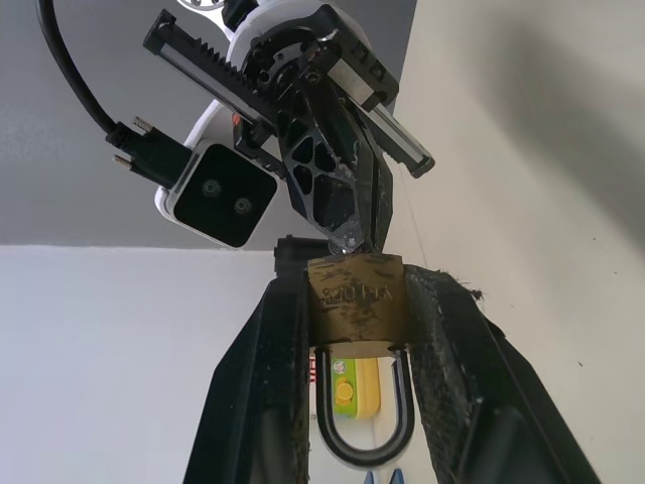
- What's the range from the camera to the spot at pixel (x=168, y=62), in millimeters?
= 138
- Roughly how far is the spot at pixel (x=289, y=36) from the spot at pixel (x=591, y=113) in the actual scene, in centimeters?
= 15.3
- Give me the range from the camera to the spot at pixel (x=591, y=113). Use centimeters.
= 19.5
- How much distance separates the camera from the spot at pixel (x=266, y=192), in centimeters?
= 18.4
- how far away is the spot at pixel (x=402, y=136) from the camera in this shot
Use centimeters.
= 19.5
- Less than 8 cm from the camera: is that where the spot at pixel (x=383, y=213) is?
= No.
